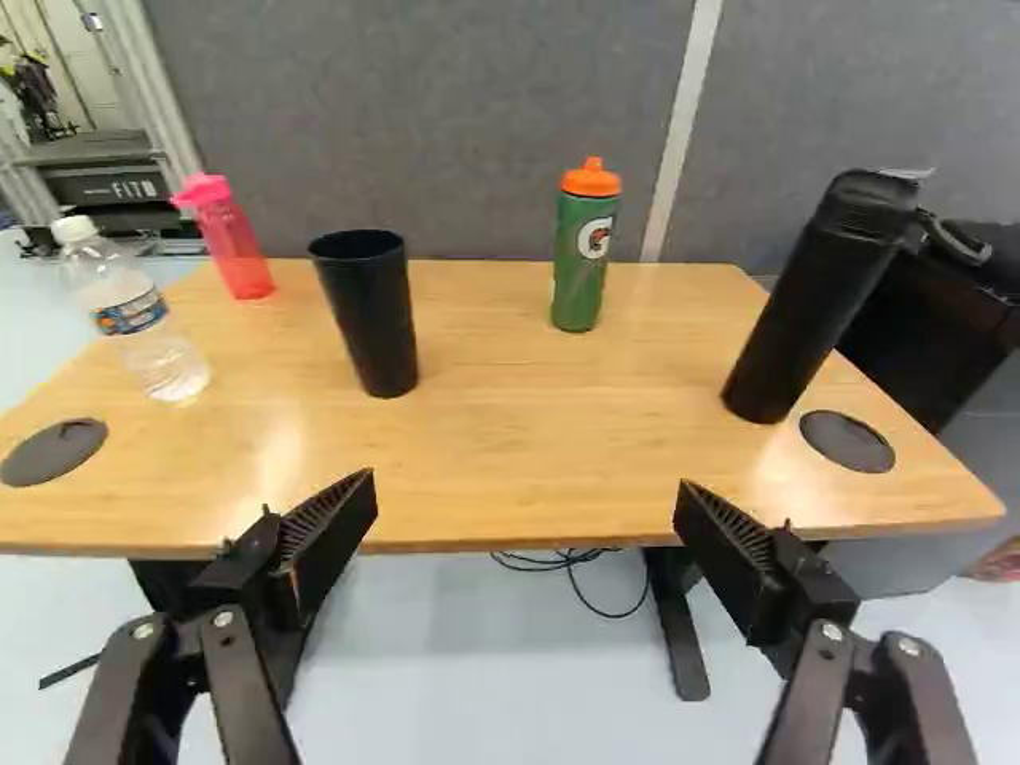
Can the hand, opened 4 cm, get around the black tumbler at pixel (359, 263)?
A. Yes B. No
B
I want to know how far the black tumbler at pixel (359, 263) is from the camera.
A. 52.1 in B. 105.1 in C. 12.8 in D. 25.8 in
C
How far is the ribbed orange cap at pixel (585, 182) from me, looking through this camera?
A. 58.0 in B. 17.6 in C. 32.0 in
B
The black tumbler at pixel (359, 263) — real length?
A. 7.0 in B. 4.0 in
A
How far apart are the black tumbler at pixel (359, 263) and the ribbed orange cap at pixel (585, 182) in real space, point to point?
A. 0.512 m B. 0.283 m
B
